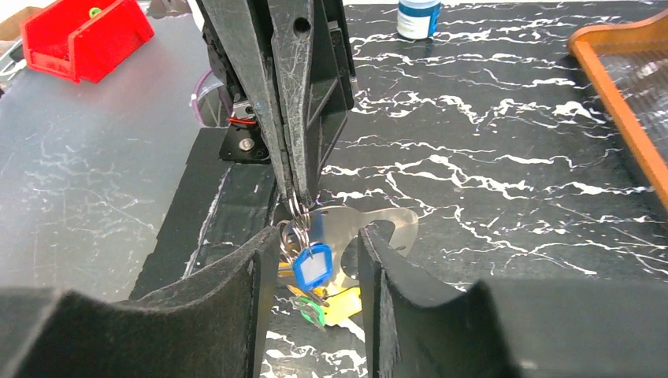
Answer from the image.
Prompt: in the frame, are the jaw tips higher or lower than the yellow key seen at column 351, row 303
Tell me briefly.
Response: In the frame, the jaw tips appear higher than the yellow key seen at column 351, row 303.

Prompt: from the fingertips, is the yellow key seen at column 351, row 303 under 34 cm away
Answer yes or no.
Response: yes

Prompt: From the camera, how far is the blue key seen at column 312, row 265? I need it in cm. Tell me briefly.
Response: The blue key seen at column 312, row 265 sits about 16.9 cm away.

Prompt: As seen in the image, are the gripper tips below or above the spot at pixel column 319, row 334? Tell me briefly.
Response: The gripper tips appear above the spot at pixel column 319, row 334 in the image.

